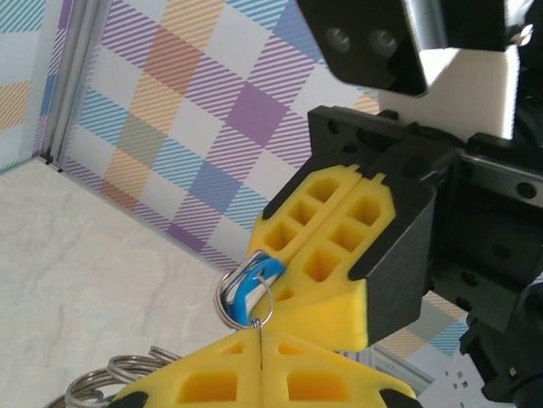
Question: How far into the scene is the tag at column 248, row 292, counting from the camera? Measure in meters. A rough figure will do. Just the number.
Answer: 0.11

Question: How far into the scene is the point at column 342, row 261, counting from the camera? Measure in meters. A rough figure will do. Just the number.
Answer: 0.12

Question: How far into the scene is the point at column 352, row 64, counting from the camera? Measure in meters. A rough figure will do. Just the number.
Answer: 0.13

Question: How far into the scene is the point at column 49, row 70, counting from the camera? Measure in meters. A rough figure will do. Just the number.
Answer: 0.65

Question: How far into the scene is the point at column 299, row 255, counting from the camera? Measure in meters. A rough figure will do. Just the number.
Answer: 0.12

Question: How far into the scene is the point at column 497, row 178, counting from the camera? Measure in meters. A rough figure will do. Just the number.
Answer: 0.13

